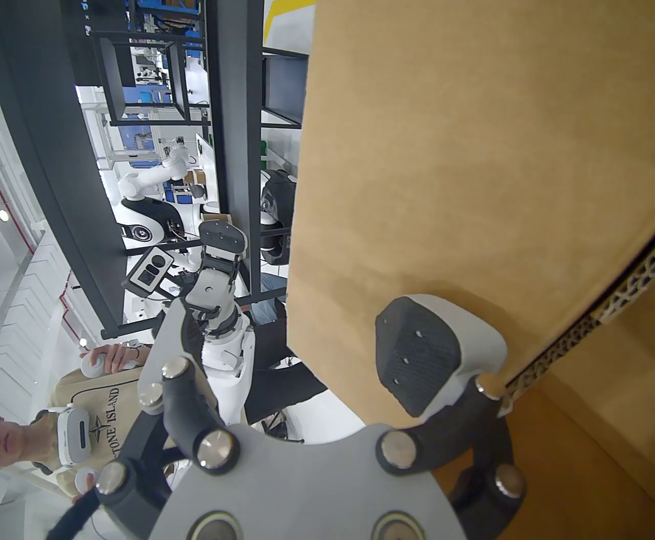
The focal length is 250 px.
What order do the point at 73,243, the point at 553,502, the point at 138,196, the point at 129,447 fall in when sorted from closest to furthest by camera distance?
the point at 129,447 < the point at 553,502 < the point at 73,243 < the point at 138,196

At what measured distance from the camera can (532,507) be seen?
0.137 meters

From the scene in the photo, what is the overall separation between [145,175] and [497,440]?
67.41 inches

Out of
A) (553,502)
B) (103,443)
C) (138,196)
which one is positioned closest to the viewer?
(553,502)

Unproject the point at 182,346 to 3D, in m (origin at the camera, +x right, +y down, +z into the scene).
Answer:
(-0.051, 0.027, 0.092)

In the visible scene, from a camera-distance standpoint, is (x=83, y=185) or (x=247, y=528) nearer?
(x=247, y=528)

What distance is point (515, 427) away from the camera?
0.566 ft

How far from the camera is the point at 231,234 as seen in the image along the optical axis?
0.296 metres

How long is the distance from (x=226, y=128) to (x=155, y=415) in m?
0.685

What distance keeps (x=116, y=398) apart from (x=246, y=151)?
0.772 metres

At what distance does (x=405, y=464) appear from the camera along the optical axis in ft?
0.173

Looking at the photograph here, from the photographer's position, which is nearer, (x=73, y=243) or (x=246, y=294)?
(x=73, y=243)

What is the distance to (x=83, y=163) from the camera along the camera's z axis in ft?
1.695

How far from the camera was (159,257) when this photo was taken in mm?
335

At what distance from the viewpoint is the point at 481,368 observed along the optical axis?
0.083m

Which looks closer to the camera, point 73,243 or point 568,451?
point 568,451

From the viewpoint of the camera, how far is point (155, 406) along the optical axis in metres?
0.076

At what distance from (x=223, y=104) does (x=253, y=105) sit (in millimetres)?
241

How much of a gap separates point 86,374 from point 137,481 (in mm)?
955

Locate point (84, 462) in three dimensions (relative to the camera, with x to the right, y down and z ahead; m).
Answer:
(-0.673, 0.536, 0.658)

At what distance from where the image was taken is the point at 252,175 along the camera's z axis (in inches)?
19.06

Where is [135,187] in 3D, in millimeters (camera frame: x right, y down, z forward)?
(-1010, -474, 1316)

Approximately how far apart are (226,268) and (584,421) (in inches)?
14.77
